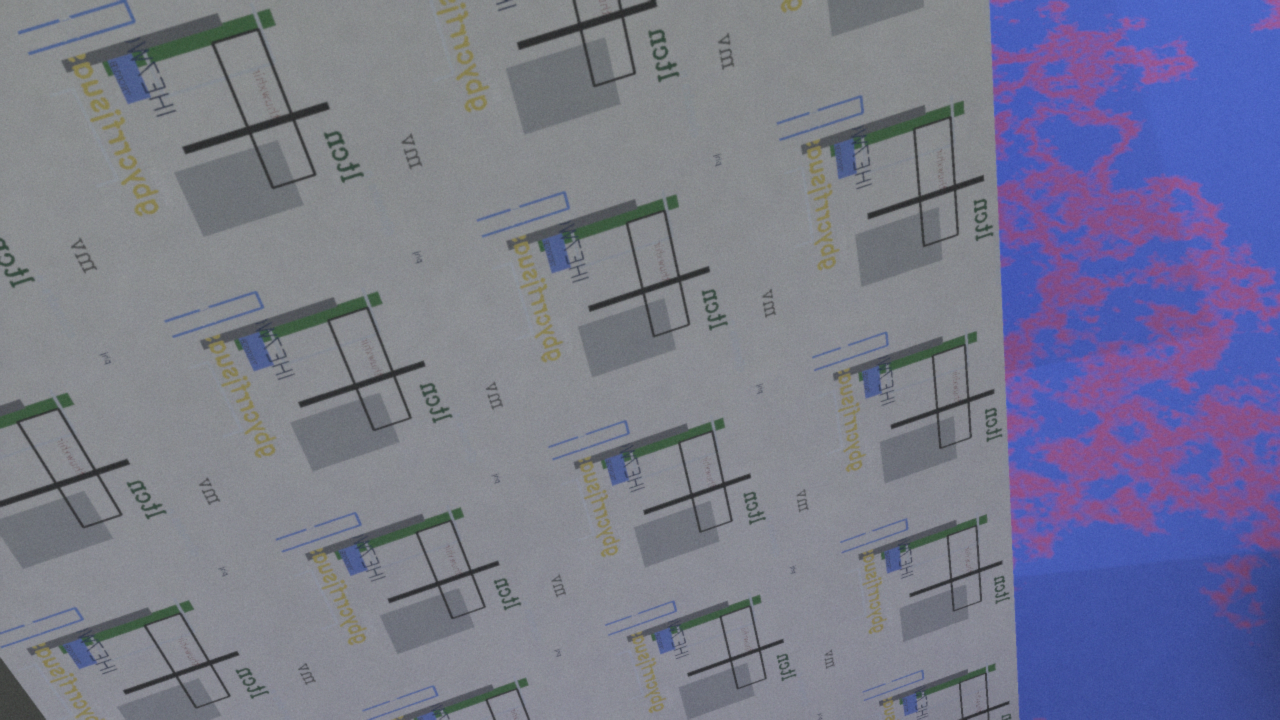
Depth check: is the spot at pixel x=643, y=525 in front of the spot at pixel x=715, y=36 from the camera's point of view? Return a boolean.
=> False
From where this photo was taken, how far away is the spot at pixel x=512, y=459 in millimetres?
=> 286 mm
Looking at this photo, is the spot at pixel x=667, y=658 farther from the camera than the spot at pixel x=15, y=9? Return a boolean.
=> True
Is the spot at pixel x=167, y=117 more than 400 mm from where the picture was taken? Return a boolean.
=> False
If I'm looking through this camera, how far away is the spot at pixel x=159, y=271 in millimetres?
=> 242 mm
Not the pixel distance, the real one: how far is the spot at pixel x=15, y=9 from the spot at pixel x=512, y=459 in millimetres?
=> 119 mm
